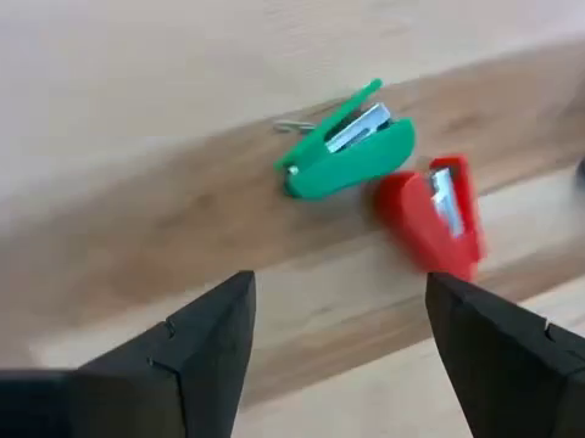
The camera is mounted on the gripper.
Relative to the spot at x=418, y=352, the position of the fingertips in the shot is higher.
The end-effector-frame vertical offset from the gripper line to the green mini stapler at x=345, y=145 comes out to 4 centimeters up.
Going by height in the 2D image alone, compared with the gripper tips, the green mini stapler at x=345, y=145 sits higher.
